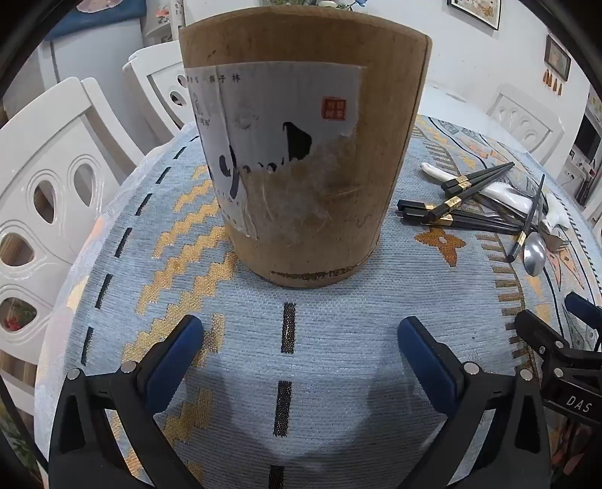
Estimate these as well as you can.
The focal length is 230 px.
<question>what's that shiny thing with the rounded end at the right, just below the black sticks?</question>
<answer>It's a metal spoon.</answer>
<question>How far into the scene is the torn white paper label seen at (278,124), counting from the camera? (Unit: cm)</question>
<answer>5.5</answer>
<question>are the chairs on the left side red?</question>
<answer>no, they're white</answer>
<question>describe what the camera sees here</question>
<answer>A gripper is open over a table with a patterned blue cloth, facing a brown round container with a torn label, with some utensils to the right and white chairs around the table.</answer>
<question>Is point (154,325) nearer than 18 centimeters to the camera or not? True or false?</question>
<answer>true</answer>
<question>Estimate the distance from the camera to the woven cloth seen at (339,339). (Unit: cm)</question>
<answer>10.6</answer>
